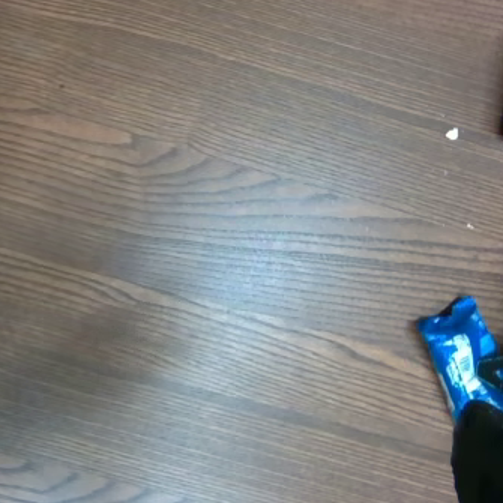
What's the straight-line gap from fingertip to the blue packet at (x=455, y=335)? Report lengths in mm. The blue packet at (x=455, y=335) lies roughly 392 millimetres from the fingertips.
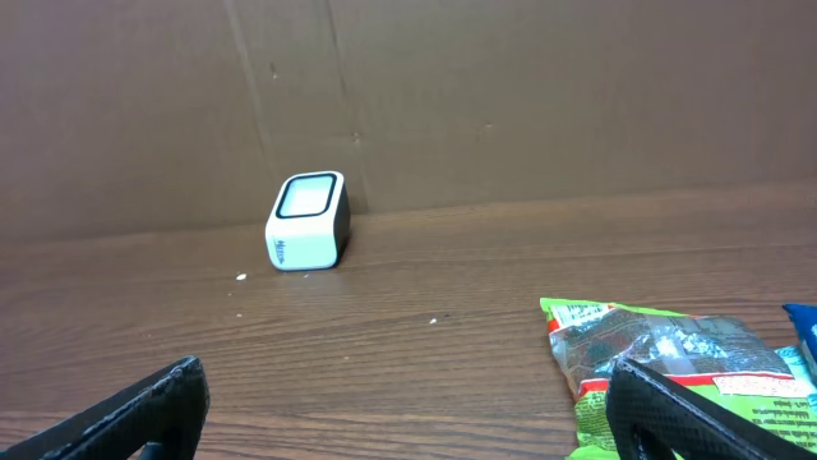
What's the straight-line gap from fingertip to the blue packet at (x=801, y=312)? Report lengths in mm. The blue packet at (x=801, y=312) lies roughly 314 millimetres from the fingertips.
